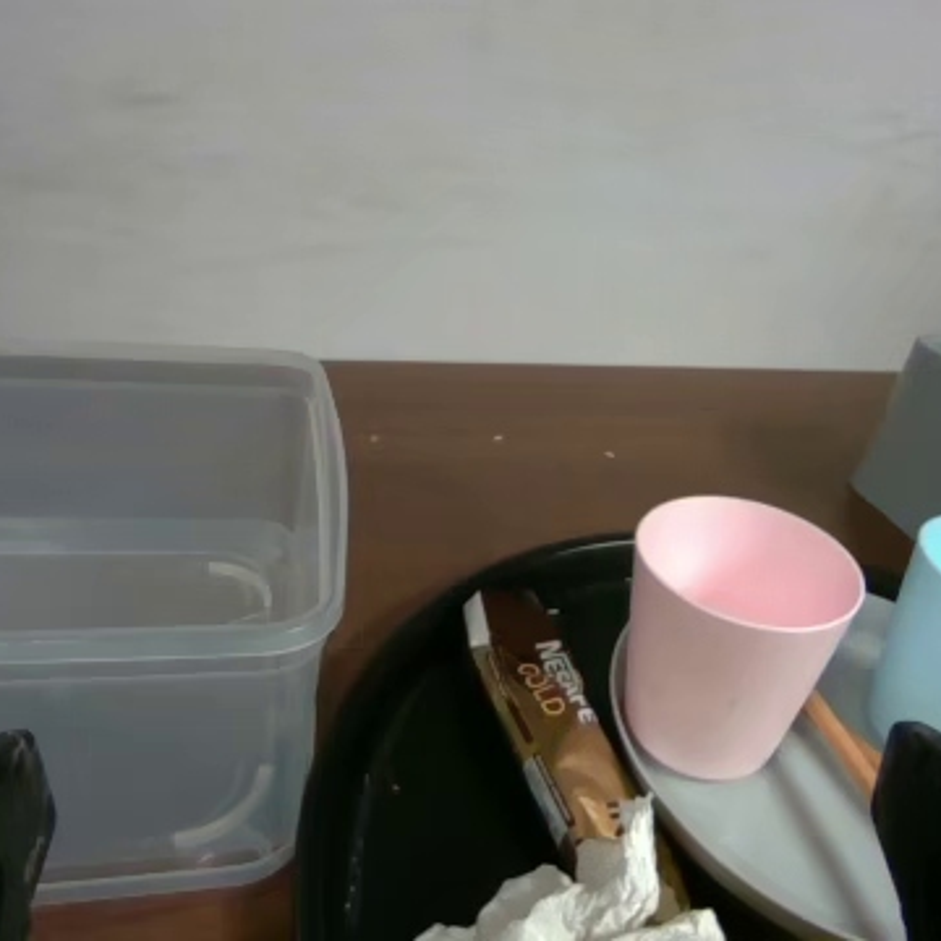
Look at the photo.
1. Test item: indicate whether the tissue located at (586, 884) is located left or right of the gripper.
right
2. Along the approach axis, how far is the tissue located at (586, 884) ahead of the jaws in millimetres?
The tissue located at (586, 884) is 83 mm ahead.
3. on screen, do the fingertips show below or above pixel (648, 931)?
The fingertips appear above pixel (648, 931) in the image.
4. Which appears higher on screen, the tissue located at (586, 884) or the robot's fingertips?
The robot's fingertips are higher in the image.
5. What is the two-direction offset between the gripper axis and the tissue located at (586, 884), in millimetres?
It's 32 mm to the right and 126 mm down.
